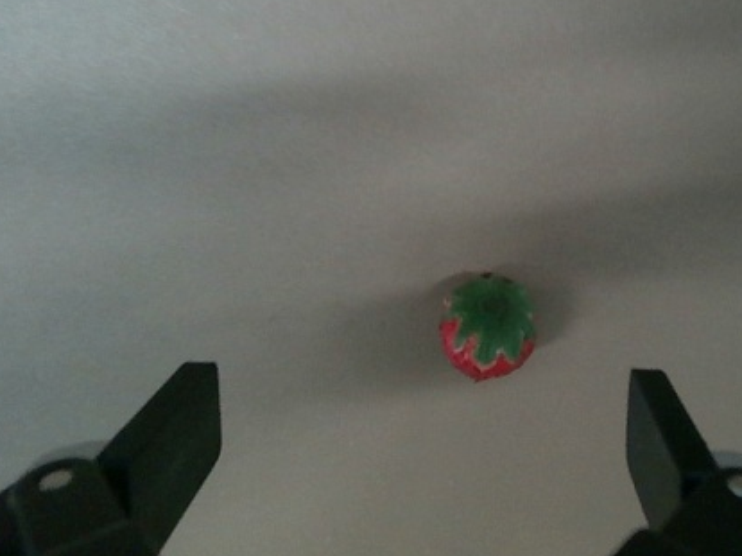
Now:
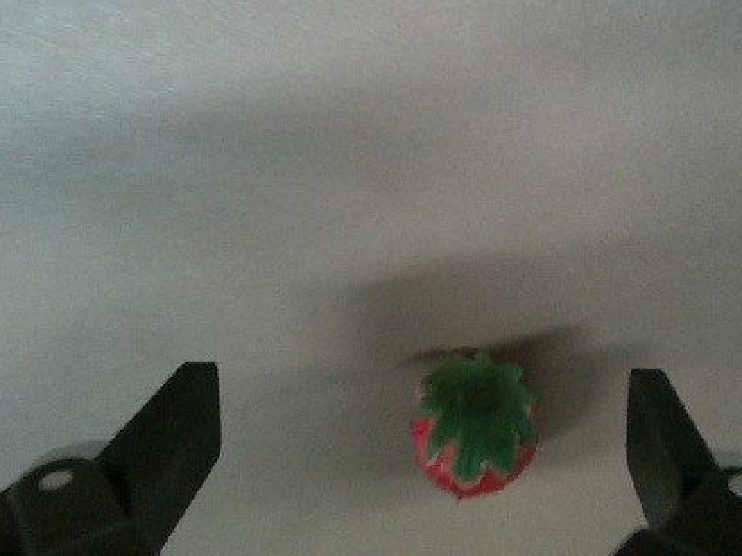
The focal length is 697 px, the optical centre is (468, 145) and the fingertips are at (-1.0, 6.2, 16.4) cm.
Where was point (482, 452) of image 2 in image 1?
[497, 343]
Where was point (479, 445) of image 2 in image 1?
[495, 338]
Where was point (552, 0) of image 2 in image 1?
[558, 9]
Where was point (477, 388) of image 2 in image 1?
[493, 298]
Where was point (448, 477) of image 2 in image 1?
[471, 362]
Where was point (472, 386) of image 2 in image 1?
[489, 297]
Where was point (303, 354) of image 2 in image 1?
[326, 286]
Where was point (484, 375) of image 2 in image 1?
[498, 290]
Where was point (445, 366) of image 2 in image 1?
[468, 283]
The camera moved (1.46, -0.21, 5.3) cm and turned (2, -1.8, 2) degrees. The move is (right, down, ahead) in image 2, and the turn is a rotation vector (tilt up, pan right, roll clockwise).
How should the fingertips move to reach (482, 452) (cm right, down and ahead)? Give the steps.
In image 1: (497, 343)
Lens distortion: small
With the camera's turn undone = (497, 343) rotated by (-2, 1.8, -2) degrees = (527, 368)
Shift in y = 368 − 452 = -84 px
Pixels from centre = 368 − 145 = 223 px
Depth = (focal length × move down − pixels from centre × move ahead) / shift = (697 × (-0.21) − 223 × 5.3) / (-84) = (-146.37 − 1181.9) / (-84) = -1328.27 / (-84) = 15.8 cm
Right of the camera = (x − centre x) × depth / focal length = (482 − 468) × 15.8 / 697 = 0.3 cm
Down from the camera = (y − centre y) × depth / focal length = (452 − 145) × 15.8 / 697 = 7.0 cm
From the fingertips = (right, down, depth) − fingertips = (0.3, 7.0, 15.8) − (-1.0, 6.2, 16.4) = (1.3, 0.8, -0.6) cm
Between the fingers? yes
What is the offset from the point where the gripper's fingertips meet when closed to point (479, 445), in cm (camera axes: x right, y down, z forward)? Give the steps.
In image 1: (495, 338)
Lens distortion: small
With the camera's turn undone = (495, 338) rotated by (-2, 1.8, -2) degrees = (525, 363)
Shift in y = 363 − 445 = -82 px
Pixels from centre = 363 − 145 = 218 px
Depth = (focal length × move down − pixels from centre × move ahead) / shift = (697 × (-0.21) − 218 × 5.3) / (-82) = (-146.37 − 1155.4) / (-82) = -1301.77 / (-82) = 15.9 cm
Right of the camera = (x − centre x) × depth / focal length = (479 − 468) × 15.9 / 697 = 0.3 cm
Down from the camera = (y − centre y) × depth / focal length = (445 − 145) × 15.9 / 697 = 6.8 cm
From the fingertips = (right, down, depth) − fingertips = (0.3, 6.8, 15.9) − (-1.0, 6.2, 16.4) = (1.3, 0.6, -0.5) cm
Between the fingers? yes
